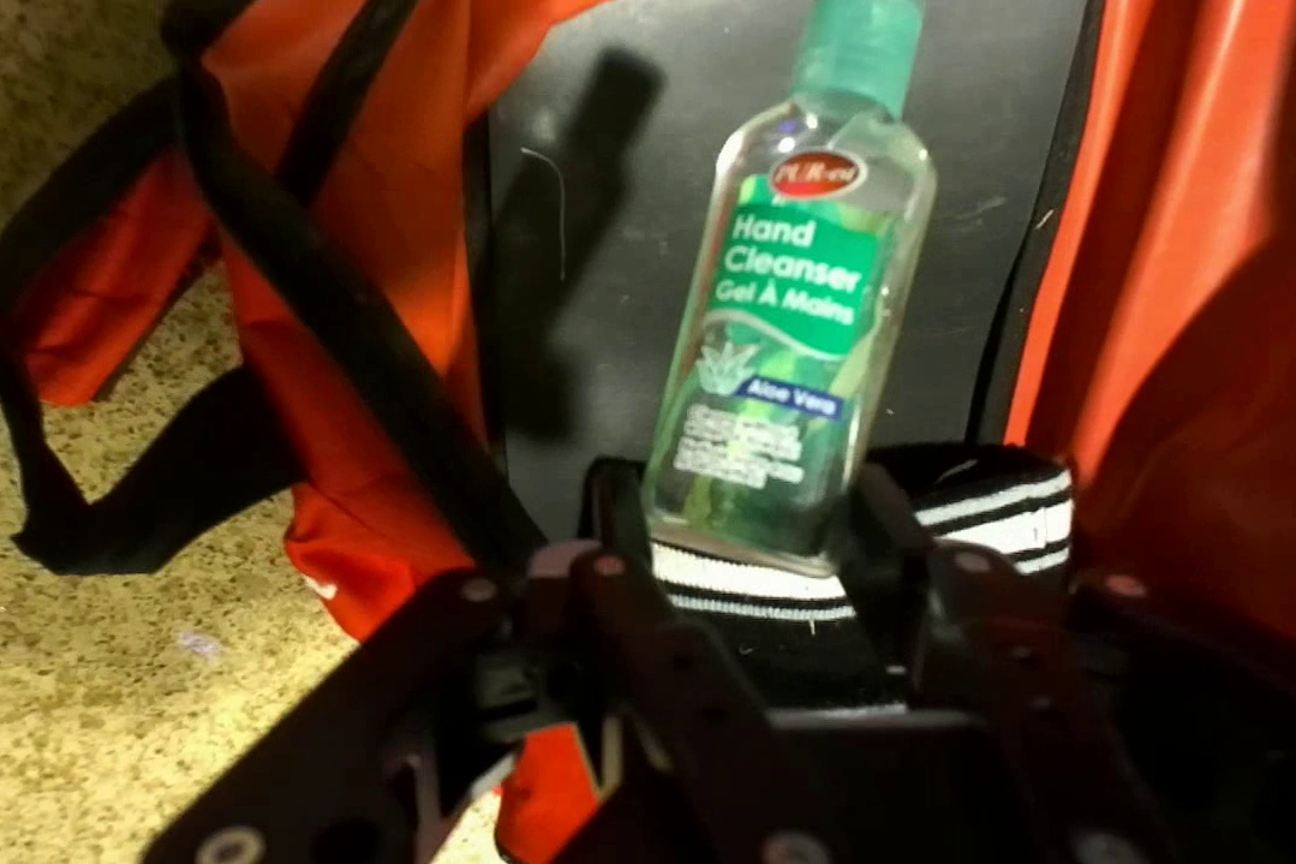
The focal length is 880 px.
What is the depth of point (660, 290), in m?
0.323
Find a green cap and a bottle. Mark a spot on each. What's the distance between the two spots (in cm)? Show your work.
Green cap: at (858, 47), depth ≈ 15.4 cm
Bottle: at (788, 325), depth ≈ 14.8 cm
Gap across the image ≈ 5.1 cm
Depth gap = 15.4 − 14.8 = 0.6 cm
Total distance = √(gap across the image² + depth gap²) = √(5.1² + 0.6²) = 5.1 cm
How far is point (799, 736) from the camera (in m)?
0.093
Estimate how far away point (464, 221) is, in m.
0.272
